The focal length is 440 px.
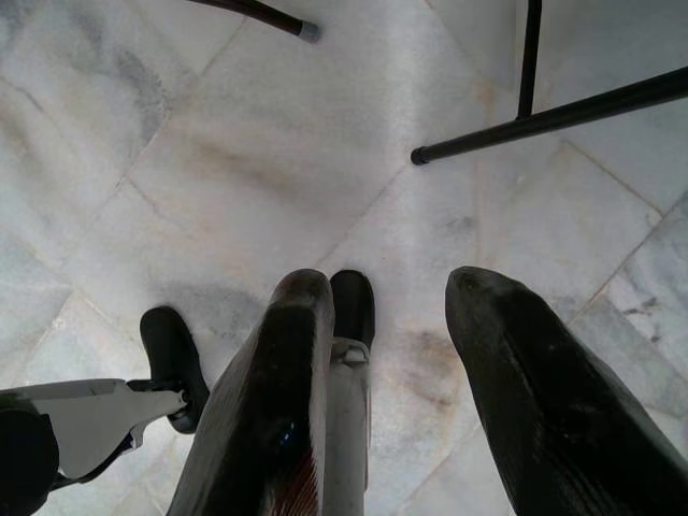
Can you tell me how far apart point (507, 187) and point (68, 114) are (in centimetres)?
67.1

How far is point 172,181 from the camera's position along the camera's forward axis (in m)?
0.649

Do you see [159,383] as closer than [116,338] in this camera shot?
Yes

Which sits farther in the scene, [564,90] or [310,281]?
[564,90]

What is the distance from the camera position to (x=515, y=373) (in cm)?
6.5

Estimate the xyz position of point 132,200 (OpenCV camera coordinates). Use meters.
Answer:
(-0.324, -0.085, 0.656)

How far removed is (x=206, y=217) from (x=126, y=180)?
14.1 cm

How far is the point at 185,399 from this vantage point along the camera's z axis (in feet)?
2.045

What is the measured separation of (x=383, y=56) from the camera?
0.611 m

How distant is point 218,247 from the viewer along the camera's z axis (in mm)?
644

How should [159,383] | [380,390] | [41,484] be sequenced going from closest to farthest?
[41,484], [159,383], [380,390]

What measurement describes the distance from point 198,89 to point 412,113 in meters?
0.317

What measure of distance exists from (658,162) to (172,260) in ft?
2.319

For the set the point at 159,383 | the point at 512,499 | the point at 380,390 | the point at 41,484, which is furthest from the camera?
the point at 380,390

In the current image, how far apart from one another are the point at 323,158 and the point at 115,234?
340 millimetres

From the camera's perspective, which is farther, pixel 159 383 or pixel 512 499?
pixel 159 383

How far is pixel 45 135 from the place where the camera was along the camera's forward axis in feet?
2.201

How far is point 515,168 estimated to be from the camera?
605 mm

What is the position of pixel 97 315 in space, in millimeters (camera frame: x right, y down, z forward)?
(-385, 91, 669)

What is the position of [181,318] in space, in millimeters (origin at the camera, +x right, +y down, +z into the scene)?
(-247, 94, 651)

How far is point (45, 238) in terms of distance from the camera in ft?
2.215

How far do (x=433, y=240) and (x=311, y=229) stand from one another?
6.95 inches

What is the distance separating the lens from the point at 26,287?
0.682m
